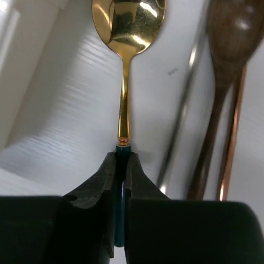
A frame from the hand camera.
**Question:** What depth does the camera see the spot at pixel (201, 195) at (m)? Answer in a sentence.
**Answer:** Looking through the camera, the spot at pixel (201, 195) is about 0.156 m away.

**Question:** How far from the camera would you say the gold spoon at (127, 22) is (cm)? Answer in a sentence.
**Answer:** The gold spoon at (127, 22) lies at roughly 12.1 cm from the camera.

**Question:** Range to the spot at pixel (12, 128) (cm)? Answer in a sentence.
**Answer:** In camera coordinates, the spot at pixel (12, 128) has a depth of 14.4 cm.

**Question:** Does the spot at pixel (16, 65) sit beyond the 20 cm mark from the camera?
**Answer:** No

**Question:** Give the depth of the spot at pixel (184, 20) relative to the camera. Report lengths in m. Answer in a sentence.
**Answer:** Relative to the camera, the spot at pixel (184, 20) sits at a depth of 0.125 m.

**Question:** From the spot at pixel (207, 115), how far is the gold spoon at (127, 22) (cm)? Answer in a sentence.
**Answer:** The gold spoon at (127, 22) lies at a distance from the spot at pixel (207, 115) of about 7.7 cm.

